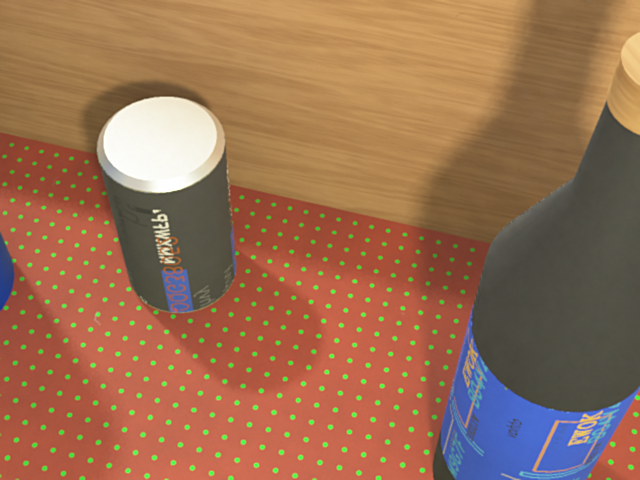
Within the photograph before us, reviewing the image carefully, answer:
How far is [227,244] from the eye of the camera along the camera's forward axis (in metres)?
0.562

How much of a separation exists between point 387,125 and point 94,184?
20.6 cm

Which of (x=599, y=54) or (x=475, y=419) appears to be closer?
(x=475, y=419)

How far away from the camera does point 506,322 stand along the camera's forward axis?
1.206 feet

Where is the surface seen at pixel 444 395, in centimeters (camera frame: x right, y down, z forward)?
(7.1, 8.8, 55.8)

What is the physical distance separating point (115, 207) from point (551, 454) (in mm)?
255

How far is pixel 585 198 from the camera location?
0.328 m

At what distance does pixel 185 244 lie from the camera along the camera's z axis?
0.530m

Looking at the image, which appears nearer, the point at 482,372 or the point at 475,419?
the point at 482,372

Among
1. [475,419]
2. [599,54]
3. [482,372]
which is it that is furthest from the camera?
[599,54]

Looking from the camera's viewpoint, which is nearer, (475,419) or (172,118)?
(475,419)

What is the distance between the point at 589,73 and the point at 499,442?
193 millimetres

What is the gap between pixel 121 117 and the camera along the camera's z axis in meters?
0.515

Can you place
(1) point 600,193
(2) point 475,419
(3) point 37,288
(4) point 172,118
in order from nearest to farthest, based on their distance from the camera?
(1) point 600,193 < (2) point 475,419 < (4) point 172,118 < (3) point 37,288

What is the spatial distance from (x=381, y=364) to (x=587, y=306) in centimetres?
23.6

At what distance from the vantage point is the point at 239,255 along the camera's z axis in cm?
61.3

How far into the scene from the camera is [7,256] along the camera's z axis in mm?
589

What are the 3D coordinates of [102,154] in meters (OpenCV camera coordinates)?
(-0.111, -0.044, 0.502)

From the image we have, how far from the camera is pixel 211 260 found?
0.554 m

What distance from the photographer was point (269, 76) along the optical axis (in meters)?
0.557

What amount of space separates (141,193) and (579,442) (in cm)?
24.0

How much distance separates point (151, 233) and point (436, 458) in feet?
0.627

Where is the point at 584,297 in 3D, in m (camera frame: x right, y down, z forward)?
(0.093, 0.020, 0.344)
